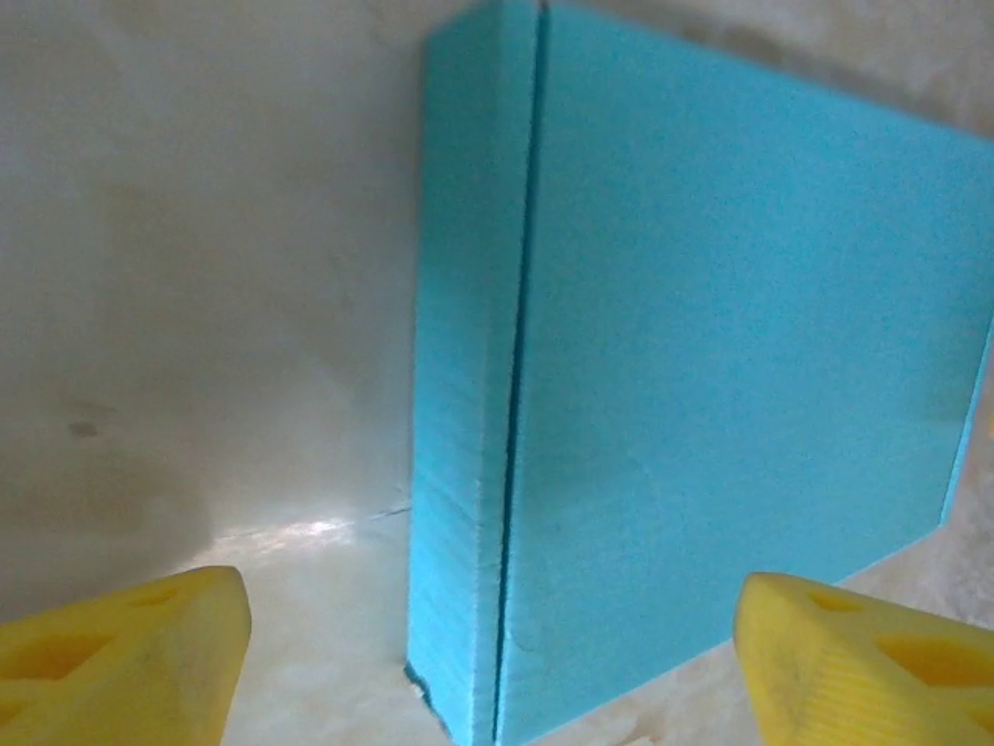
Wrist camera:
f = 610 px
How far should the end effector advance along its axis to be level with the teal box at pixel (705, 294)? 4.3 cm.
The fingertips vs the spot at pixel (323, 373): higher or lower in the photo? Lower.
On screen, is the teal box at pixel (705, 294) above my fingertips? Yes.
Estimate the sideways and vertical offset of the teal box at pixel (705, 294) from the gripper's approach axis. 4.1 cm to the right, 3.5 cm up.
